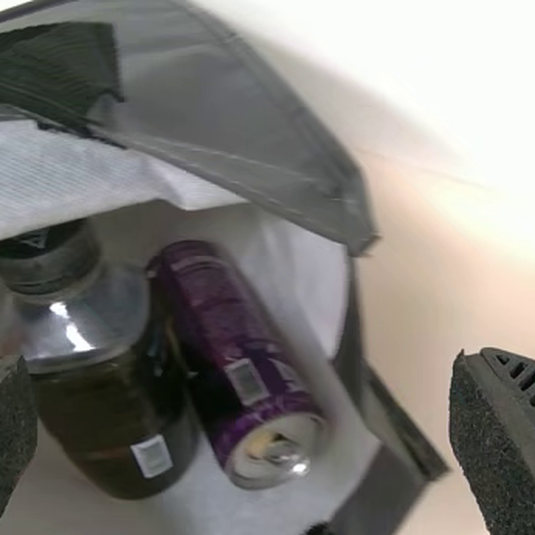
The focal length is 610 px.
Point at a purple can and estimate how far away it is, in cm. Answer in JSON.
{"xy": [259, 414], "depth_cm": 27.8}
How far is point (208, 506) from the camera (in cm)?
32.4
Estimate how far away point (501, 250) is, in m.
0.397
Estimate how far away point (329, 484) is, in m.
0.303
